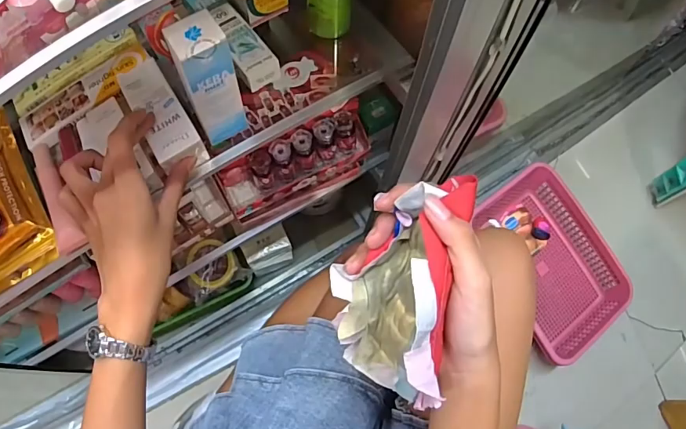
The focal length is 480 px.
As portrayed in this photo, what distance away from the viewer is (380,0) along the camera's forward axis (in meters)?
0.476

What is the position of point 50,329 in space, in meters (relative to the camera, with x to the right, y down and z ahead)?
(-0.366, 0.142, 0.514)

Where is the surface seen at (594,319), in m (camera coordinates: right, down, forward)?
(0.460, 0.177, 0.770)

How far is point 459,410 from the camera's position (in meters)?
0.297

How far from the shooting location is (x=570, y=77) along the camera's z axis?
0.885 metres

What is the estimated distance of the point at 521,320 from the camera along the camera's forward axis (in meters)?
0.379

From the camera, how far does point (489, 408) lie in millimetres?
296

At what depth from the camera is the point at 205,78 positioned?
315 mm

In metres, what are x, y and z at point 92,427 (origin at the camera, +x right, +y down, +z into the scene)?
(-0.184, 0.160, 0.301)

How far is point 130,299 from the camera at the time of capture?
0.309 meters

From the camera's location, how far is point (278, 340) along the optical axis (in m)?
0.490

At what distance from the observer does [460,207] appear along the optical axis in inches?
10.77

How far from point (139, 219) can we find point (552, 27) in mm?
827
